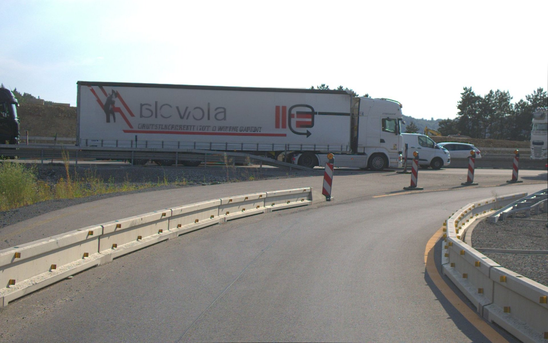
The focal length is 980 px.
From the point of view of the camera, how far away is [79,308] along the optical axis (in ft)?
31.0

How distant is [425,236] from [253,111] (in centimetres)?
2875

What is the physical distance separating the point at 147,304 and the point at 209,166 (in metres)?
36.0

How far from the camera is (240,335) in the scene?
8.36 metres

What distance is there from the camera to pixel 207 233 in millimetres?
18392

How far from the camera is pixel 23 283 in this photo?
9572 millimetres

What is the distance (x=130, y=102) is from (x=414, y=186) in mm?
15873

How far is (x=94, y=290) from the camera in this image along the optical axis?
10655 millimetres

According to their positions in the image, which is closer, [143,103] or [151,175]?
[151,175]

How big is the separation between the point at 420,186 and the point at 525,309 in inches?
1179

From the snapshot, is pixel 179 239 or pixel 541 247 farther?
pixel 541 247

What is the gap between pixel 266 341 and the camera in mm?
8137

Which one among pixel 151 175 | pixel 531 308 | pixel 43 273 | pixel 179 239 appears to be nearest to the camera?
pixel 531 308

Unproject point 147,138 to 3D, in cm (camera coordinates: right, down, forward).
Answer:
(-604, -142, 4732)

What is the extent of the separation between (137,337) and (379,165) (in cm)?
4262

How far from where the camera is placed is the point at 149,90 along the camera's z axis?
47466 millimetres

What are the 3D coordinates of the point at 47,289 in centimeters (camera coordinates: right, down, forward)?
(-238, 127, 1035)

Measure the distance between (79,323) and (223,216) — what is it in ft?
37.7

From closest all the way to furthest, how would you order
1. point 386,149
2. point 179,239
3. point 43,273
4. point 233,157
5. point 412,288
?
point 43,273, point 412,288, point 179,239, point 233,157, point 386,149

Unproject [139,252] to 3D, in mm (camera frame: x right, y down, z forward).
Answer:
(-1949, 1231, 14353)

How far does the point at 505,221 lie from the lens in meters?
24.7

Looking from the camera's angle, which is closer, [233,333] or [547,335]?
[547,335]

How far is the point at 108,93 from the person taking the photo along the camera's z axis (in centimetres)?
4706
